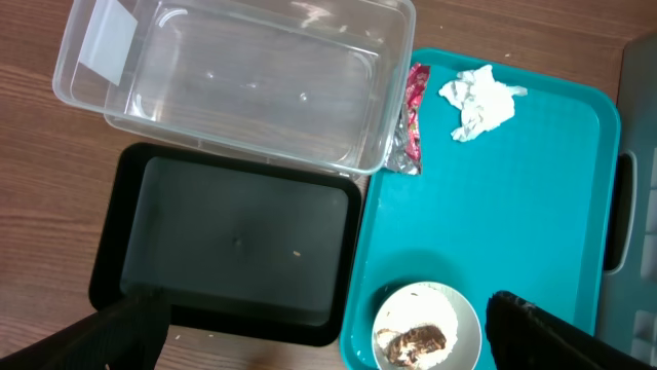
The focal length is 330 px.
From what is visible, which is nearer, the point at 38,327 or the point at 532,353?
the point at 532,353

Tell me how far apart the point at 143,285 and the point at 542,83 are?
1.820ft

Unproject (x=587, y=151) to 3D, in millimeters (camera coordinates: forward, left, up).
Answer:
(436, -341, 45)

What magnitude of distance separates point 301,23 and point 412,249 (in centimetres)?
31.3

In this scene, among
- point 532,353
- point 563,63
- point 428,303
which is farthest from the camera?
point 563,63

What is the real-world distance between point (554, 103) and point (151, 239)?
0.539 metres

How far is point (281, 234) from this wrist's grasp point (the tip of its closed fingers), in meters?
0.310

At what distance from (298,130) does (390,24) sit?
159 mm

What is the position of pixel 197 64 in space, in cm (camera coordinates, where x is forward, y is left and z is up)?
(41.0, 16.3, 15.0)

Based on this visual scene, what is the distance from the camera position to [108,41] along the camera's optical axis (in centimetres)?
34.4

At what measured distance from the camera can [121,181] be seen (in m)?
0.366

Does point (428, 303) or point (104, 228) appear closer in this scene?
point (104, 228)

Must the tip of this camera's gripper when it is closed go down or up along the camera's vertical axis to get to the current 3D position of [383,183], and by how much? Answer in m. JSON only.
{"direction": "up", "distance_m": 0.037}

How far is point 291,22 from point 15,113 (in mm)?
346

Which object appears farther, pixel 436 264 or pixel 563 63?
pixel 563 63

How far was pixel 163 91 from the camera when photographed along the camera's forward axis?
40.4cm

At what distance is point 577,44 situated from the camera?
17.77 inches

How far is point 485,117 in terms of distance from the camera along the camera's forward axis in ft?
1.344

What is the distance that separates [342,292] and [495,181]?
0.781 ft

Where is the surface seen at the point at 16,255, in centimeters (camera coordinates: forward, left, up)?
(37.9, 35.9, -8.0)

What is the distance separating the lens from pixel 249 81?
412 millimetres

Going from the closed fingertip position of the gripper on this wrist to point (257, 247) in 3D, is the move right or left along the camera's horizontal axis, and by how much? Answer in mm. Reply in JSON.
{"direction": "left", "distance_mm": 85}

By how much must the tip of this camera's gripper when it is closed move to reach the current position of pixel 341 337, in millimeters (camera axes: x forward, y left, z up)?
(292, -15, -142)

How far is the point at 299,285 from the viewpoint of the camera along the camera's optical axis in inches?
15.58

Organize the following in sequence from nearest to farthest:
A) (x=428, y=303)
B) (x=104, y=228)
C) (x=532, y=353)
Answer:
(x=532, y=353) → (x=104, y=228) → (x=428, y=303)

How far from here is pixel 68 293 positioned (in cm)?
37.9

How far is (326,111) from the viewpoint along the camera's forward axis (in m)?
0.416
